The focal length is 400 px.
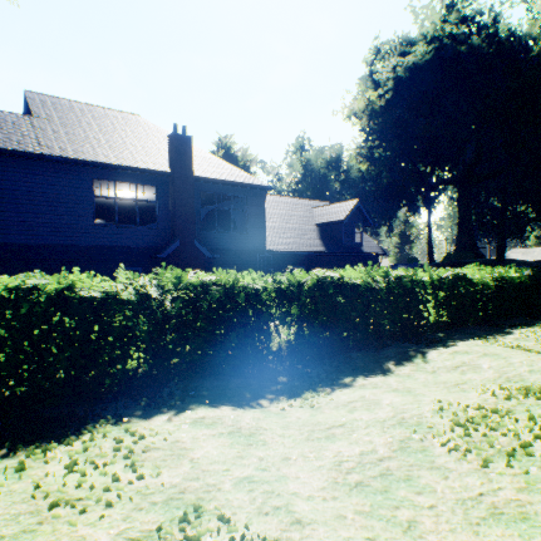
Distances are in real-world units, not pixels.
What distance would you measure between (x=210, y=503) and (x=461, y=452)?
3570 mm

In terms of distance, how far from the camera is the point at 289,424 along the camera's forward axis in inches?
253

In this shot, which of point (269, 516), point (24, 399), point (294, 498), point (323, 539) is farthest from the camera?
point (24, 399)

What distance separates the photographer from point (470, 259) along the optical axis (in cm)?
4198

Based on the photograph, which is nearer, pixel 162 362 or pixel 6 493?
pixel 6 493

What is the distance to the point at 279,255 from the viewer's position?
23.1 metres

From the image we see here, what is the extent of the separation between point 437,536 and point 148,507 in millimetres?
2828

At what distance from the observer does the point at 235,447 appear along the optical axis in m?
5.34

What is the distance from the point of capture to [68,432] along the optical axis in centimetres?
572

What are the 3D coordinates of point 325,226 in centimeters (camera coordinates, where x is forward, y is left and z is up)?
(2777, -376, 290)

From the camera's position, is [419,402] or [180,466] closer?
[180,466]

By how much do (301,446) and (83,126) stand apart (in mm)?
18992

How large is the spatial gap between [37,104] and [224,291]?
16152mm

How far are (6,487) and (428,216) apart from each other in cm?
5206

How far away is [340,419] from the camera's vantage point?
22.2ft

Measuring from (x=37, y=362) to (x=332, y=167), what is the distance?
2649 inches

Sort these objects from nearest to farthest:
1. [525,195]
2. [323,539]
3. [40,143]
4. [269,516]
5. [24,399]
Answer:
[323,539] < [269,516] < [24,399] < [40,143] < [525,195]

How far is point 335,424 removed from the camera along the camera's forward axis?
6519 millimetres

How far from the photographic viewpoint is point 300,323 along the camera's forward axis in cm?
1117

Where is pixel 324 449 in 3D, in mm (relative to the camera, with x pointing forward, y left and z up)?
(5469, -753, -2525)

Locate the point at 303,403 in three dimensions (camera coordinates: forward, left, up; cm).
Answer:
(774, -64, -264)

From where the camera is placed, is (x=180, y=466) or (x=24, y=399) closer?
(x=180, y=466)

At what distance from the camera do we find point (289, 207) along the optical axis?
28.6 metres
